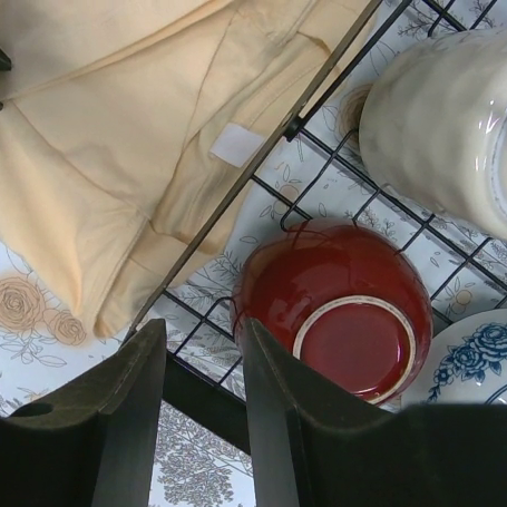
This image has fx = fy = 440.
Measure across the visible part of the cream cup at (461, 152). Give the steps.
Real size: about 8.6 cm
Edges: (461, 32), (461, 220)
Size in pixels = 220 - 32 = 188 px
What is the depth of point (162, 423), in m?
0.33
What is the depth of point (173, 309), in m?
0.30
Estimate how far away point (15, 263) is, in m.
0.30
